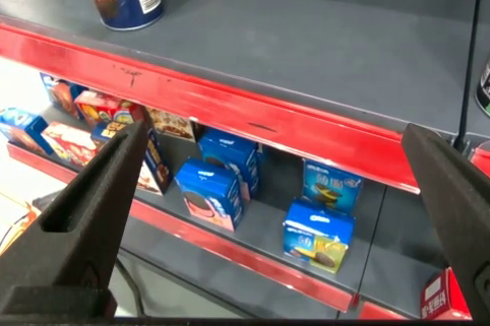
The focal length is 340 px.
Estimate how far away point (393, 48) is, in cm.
28.4
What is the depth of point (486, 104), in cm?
23.3
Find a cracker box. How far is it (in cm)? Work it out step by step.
Pixel: (208, 183)
Endpoints: (176, 178), (242, 205)
Apparent size = sqrt((242 - 176)^2 + (205 - 178)^2) = 71 px
Actual size ≈ 12.2 cm
Depth = focal length * actual size / apparent size = 340 * 12.2 / 71 = 58.4 cm
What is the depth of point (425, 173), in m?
0.107
